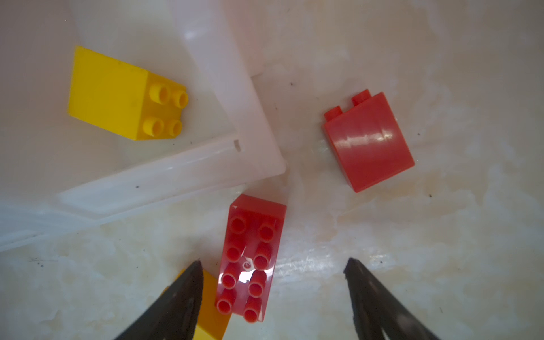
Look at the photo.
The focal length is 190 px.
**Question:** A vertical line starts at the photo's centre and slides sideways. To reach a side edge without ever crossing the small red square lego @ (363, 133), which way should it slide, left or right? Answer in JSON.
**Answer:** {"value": "left"}

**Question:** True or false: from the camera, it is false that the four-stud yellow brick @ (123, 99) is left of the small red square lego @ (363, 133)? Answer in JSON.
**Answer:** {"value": "false"}

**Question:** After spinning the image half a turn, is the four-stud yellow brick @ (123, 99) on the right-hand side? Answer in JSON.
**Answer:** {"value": "yes"}

